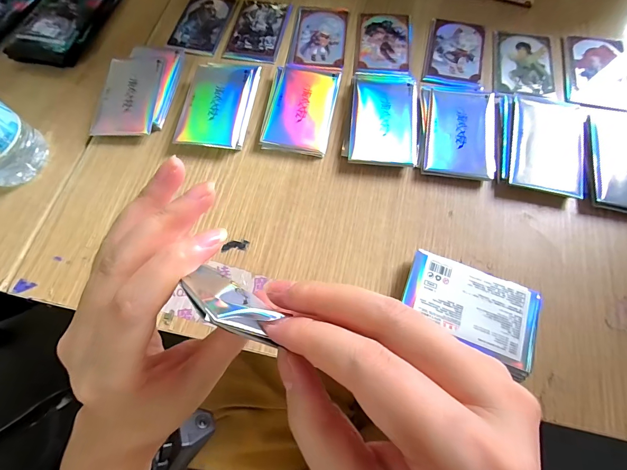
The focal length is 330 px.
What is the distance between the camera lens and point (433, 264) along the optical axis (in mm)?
259

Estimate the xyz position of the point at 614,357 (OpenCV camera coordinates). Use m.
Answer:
(0.220, 0.090, 0.244)

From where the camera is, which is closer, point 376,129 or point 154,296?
point 154,296

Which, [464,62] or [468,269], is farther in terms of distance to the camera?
[464,62]

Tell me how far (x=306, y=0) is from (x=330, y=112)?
174 mm

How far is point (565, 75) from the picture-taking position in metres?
0.343

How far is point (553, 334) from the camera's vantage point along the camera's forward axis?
24.9 cm

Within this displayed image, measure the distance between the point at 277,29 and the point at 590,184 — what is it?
1.143ft

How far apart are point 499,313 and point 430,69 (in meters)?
0.254

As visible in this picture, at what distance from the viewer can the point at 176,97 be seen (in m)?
0.340

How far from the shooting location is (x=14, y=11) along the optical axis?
0.395 m

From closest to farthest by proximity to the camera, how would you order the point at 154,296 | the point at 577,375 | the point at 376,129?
the point at 154,296, the point at 577,375, the point at 376,129

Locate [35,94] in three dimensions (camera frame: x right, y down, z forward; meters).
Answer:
(-0.302, -0.153, 0.363)

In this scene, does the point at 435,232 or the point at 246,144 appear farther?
the point at 246,144

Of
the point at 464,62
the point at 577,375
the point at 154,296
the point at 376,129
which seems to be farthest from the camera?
the point at 464,62

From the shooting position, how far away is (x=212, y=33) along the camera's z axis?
1.248 feet

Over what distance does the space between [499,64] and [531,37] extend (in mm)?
55

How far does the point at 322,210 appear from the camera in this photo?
0.292m

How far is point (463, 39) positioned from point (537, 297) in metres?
0.284

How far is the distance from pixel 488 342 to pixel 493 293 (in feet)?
0.123

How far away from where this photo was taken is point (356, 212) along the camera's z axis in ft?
0.957

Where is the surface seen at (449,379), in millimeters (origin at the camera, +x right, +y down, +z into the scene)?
(43, 46, 105)

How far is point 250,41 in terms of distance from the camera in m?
0.372
